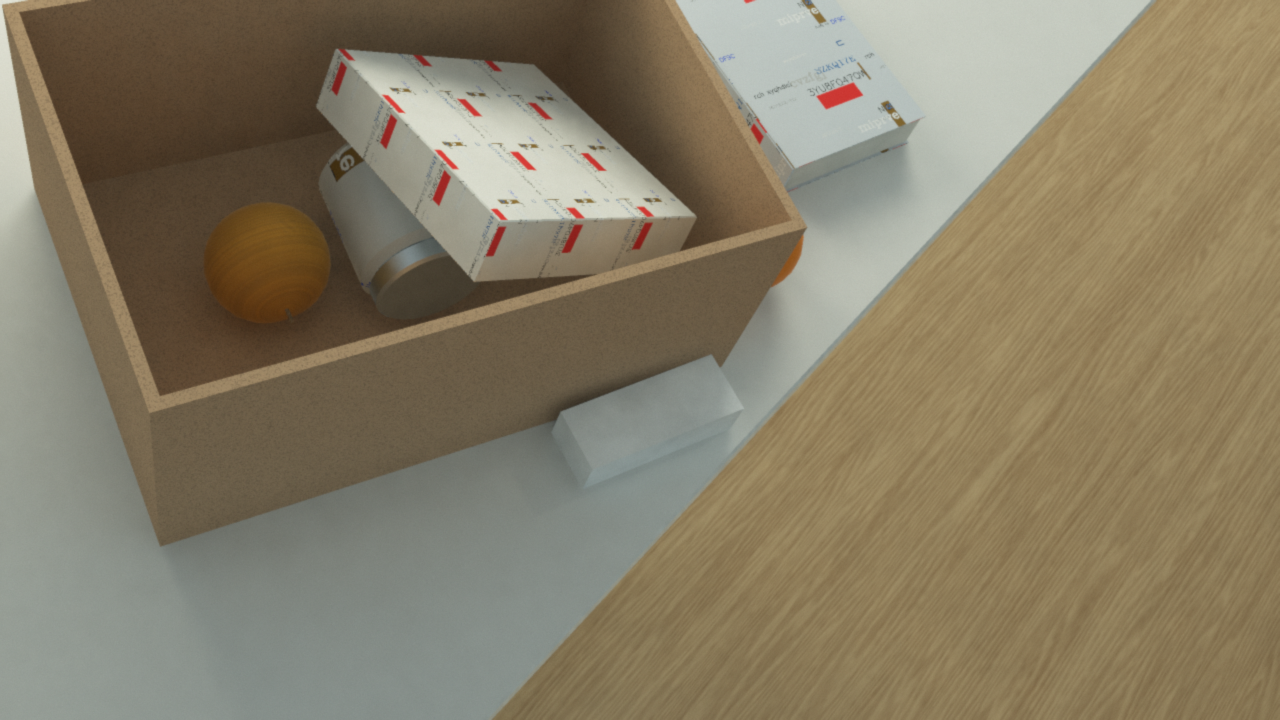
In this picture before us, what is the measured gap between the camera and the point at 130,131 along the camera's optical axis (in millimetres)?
909

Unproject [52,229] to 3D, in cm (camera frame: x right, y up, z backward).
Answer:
(-35.9, 8.0, -88.9)

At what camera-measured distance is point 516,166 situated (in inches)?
33.26

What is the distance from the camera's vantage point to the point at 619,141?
1.018 meters

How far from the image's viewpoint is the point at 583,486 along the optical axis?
0.916 metres

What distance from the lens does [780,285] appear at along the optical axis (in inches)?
40.83

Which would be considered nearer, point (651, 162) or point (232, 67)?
point (232, 67)

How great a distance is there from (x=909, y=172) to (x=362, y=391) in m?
0.522

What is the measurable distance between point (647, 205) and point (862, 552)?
38.08 inches

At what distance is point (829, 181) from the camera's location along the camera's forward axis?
1.096 m

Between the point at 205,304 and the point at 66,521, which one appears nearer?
the point at 66,521

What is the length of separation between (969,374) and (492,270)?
123.2 cm

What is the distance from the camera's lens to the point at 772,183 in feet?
2.814

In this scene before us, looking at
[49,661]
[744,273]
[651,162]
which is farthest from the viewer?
[651,162]

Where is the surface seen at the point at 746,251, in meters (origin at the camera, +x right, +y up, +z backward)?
(0.061, 0.063, -0.839)

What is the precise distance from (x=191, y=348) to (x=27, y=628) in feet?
0.634

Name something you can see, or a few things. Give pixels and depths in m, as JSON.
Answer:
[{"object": "box", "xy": [501, 165], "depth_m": 0.837}]

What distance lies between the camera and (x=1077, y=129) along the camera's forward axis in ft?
7.214
